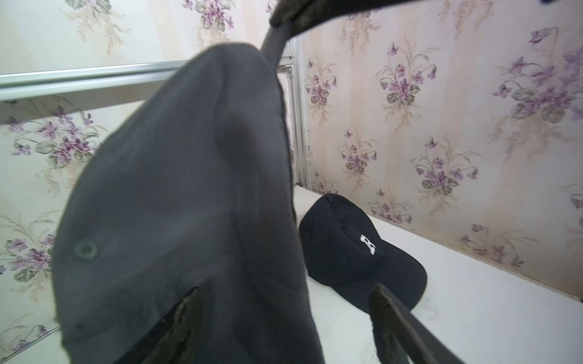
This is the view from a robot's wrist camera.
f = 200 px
**Question:** I need to line up with the white letter at (366, 241). How far sideways?
**Answer:** right 14.8 cm

**Question:** Tell me the along-axis distance from the gripper's tips to the white letter at (366, 241).
**Answer:** 23.3 cm

